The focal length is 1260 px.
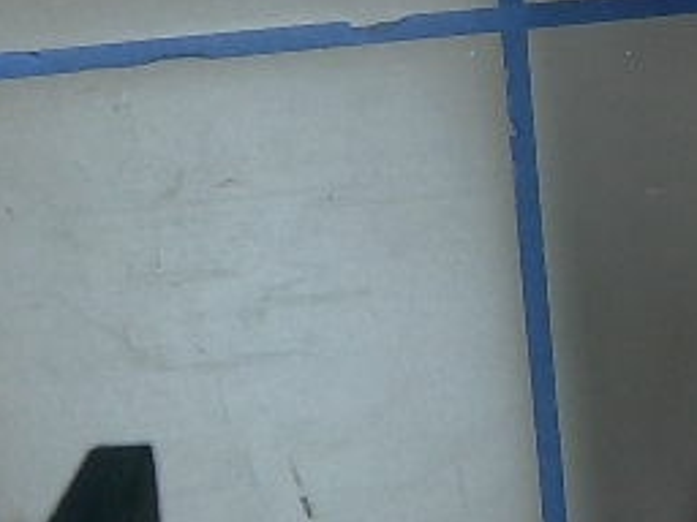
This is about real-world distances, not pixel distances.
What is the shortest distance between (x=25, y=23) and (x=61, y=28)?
0.046ft

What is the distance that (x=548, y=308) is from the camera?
499mm

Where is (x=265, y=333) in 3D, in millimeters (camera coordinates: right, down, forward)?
(-33, 28, 512)

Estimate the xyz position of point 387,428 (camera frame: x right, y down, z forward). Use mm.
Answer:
(16, 67, 514)

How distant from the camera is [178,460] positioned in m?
0.524

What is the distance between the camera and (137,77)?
49.8 cm

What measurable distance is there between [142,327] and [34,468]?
0.244ft

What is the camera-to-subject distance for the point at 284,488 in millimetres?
522

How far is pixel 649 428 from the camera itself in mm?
504

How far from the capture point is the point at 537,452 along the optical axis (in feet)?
1.673

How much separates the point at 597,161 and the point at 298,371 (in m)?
0.146

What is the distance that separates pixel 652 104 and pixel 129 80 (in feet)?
0.671

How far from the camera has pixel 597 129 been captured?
48.5cm

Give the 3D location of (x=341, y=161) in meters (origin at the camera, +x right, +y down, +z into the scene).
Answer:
(-0.003, -0.039, 0.497)

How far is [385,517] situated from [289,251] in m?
0.115

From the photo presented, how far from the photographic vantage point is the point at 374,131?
49.3 centimetres

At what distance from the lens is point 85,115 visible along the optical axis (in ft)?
1.648

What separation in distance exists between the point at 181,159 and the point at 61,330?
85 millimetres
